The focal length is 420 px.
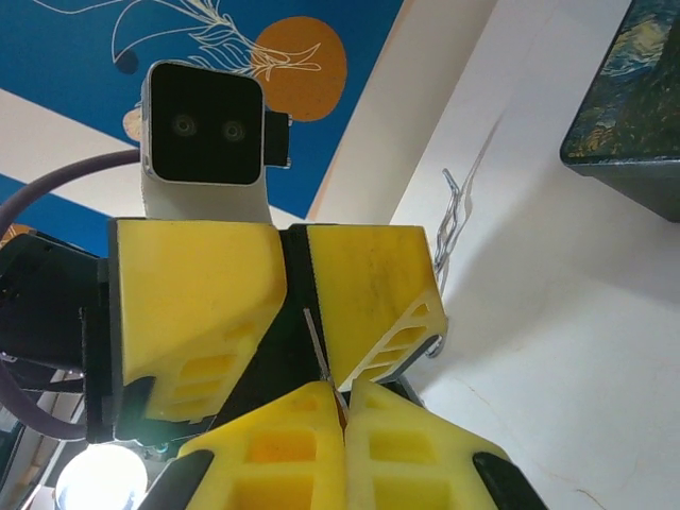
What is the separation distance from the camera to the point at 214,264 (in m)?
0.076

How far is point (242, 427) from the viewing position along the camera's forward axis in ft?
0.232

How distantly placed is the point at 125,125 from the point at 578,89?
626mm

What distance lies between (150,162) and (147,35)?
2.017 feet

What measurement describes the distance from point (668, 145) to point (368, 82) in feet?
1.933

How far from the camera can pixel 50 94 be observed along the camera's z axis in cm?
63.2

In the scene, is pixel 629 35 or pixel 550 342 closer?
pixel 629 35

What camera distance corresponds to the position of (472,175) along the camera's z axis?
1.675 ft

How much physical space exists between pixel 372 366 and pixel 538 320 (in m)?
0.246

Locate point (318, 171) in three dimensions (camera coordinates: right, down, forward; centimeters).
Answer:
(-3.4, -14.5, 72.5)

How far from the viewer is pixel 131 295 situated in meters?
0.078

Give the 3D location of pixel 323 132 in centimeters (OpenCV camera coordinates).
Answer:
(-2.5, -20.9, 71.1)

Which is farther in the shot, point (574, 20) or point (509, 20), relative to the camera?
point (509, 20)

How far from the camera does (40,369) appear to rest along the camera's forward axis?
0.628 feet

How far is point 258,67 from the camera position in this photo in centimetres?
67.1

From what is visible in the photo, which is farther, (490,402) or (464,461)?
(490,402)

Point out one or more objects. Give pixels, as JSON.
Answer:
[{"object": "thin silvery metal key", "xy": [319, 351]}]

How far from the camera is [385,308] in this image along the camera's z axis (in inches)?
3.97
